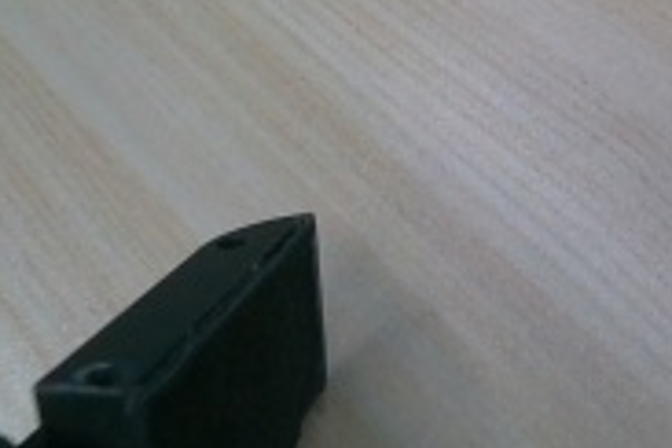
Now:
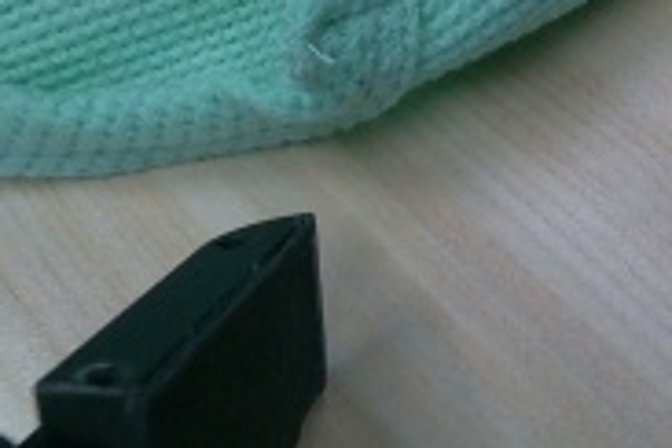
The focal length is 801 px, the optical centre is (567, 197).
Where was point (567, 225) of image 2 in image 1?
[553, 222]
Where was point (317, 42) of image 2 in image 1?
moved
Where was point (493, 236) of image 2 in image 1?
[480, 234]
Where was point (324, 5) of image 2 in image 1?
moved
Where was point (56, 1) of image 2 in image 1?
moved
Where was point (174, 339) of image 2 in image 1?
on the gripper
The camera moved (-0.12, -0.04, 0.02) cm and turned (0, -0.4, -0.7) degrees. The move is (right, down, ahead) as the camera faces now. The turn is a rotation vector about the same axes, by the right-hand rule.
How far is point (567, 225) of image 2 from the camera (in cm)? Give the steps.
In image 1: (553, 222)
Lens distortion: small
Corrected for the turn = (553, 222) rotated by (0, 0.4, 0.7) degrees = (558, 222)
Disparity in x = 558 - 567 = -9 px, too small to triangulate
Depth by eye ~ 11.4 cm
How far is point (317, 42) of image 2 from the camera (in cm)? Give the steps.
In image 1: it moved, so can't triangulate
Depth by eye ~ 10.0 cm
